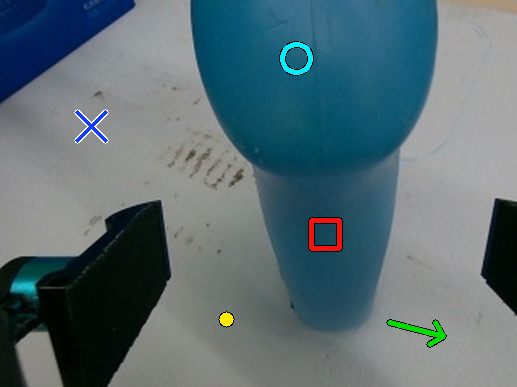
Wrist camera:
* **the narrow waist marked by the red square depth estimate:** 9.9 cm
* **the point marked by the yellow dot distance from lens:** 19.7 cm
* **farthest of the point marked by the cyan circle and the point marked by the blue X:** the point marked by the blue X
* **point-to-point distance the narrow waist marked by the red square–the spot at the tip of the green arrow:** 11.9 cm
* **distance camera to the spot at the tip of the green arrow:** 16.9 cm
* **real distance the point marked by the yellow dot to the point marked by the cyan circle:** 16.7 cm
